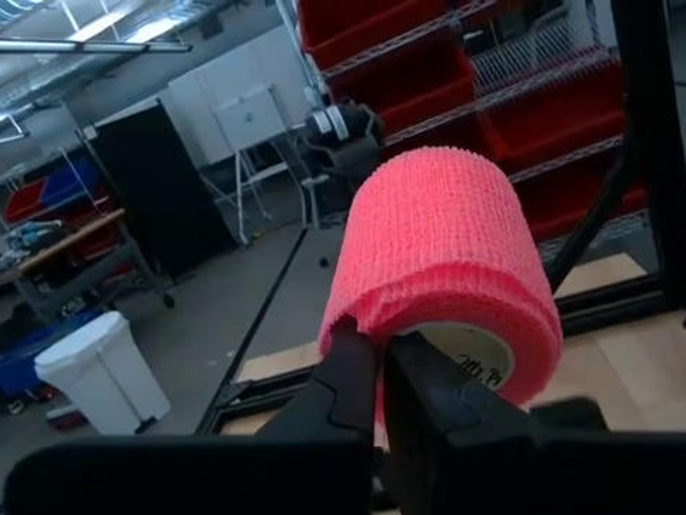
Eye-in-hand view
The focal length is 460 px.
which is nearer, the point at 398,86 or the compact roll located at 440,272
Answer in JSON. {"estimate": "compact roll located at 440,272"}
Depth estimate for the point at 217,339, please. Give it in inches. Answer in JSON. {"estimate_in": 123.3}
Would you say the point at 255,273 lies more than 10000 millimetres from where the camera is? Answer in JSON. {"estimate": false}
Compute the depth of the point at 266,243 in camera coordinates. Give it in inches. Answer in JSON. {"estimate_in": 187.1}
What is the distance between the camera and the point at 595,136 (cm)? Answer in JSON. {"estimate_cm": 178.6}
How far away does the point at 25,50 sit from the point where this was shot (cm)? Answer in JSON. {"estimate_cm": 338.1}
